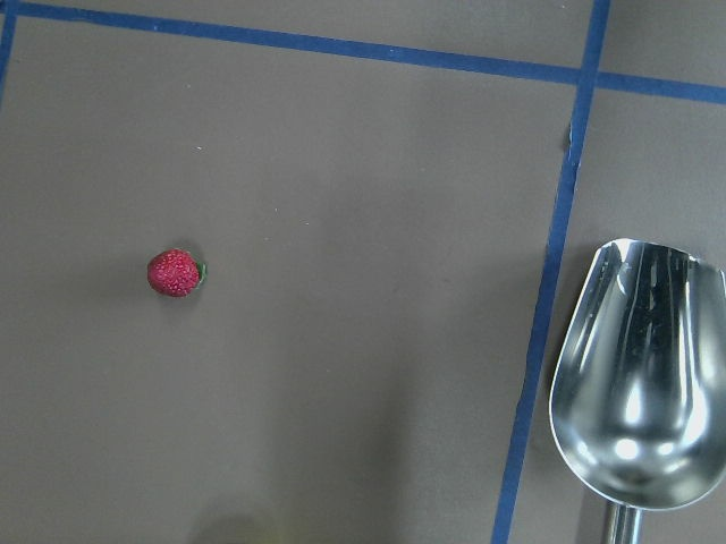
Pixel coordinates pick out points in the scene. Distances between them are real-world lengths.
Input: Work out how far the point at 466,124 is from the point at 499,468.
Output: ~21.8 centimeters
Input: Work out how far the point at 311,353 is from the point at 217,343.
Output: ~6.5 centimeters
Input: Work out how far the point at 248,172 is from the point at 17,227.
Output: ~17.4 centimeters
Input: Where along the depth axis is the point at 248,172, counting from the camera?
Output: ~34.9 centimeters
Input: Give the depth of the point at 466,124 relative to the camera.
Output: ~33.1 centimeters
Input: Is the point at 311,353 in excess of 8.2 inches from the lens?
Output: Yes
